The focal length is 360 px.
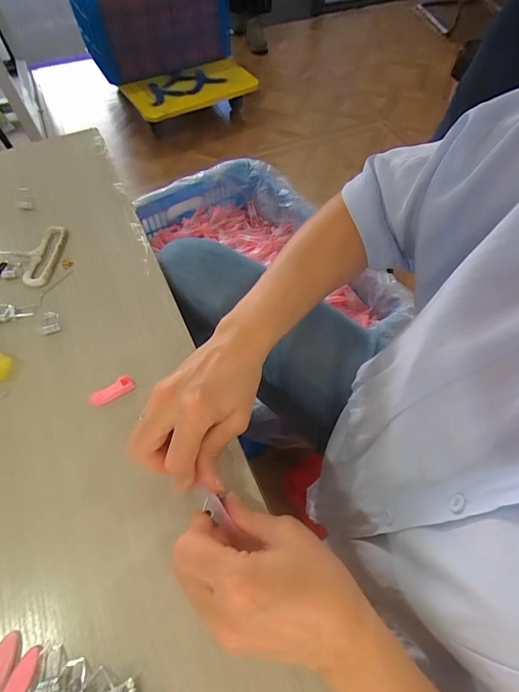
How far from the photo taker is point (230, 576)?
190mm

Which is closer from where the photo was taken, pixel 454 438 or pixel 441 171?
pixel 454 438

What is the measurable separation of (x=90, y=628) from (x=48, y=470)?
114 millimetres

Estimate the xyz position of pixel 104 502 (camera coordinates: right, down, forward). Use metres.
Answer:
(-0.119, 0.120, 0.277)

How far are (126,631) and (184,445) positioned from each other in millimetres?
131

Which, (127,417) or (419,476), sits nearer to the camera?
(419,476)

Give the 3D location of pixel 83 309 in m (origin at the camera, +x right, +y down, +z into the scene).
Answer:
(-0.177, -0.036, 0.363)

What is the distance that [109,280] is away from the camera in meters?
0.384

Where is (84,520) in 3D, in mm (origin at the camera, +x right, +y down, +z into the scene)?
(-132, 131, 271)

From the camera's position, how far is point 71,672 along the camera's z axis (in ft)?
0.743

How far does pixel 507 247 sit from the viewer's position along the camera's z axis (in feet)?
0.669

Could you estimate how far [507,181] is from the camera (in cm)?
22.6

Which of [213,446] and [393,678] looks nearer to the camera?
[393,678]

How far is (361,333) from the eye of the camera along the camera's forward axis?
447 millimetres

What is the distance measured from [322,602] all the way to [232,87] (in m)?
2.070

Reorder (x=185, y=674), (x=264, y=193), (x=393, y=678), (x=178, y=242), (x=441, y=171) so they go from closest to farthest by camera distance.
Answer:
(x=393, y=678)
(x=185, y=674)
(x=441, y=171)
(x=178, y=242)
(x=264, y=193)

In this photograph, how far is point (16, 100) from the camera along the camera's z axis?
155.2 centimetres

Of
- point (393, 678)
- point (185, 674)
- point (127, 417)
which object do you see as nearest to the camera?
point (393, 678)

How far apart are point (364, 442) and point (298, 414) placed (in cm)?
13.4

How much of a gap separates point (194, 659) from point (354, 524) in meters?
0.162

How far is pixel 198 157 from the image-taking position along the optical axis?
5.621 feet

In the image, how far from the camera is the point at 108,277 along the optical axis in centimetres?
38.7

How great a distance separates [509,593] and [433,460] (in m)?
0.077
